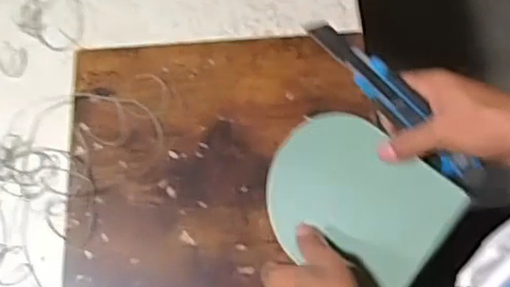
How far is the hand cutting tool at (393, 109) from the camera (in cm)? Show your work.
Edges: (323, 24), (474, 188)
Real span across the line of sight ≈ 18.8 cm
Apparent span = √((474 − 323)² + (188 − 24)²) = 223 px
Focal length ≈ 630 px
Distance from the camera = focal length × real span ÷ apparent span = 630 × 18.8 ÷ 223 = 53.1 cm
